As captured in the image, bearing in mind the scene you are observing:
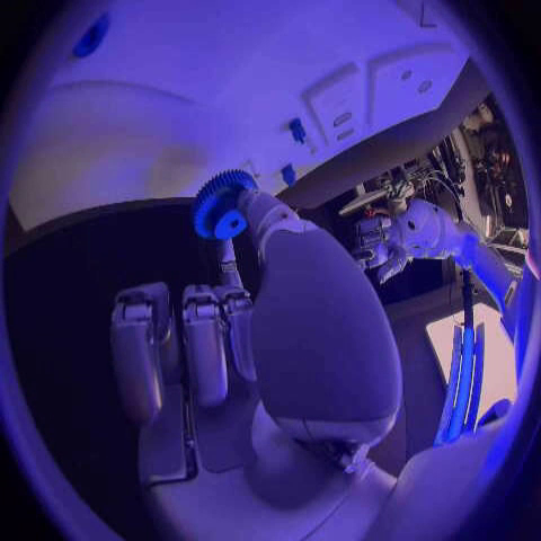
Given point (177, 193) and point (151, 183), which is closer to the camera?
point (151, 183)

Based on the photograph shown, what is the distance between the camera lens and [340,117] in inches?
4.90

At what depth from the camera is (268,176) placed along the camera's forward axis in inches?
8.92

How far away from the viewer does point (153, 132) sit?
2.81 inches

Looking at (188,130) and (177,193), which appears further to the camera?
(177,193)

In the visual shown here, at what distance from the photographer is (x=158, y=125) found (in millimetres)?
69

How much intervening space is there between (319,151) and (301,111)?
0.339 feet

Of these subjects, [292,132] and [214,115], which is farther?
[292,132]

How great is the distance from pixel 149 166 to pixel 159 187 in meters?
0.035

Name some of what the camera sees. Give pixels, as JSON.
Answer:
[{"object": "small gear", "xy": [221, 207]}]

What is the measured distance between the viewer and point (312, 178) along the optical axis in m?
0.309

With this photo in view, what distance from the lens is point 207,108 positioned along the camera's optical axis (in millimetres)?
79

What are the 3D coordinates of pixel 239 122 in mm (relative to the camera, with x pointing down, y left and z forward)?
(-100, 23, 104)

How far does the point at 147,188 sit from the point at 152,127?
0.066 metres

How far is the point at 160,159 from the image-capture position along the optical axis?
0.097 meters

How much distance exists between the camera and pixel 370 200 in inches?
49.43

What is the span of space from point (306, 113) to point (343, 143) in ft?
0.386

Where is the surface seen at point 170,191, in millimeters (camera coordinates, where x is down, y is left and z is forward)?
(-72, 109, 143)
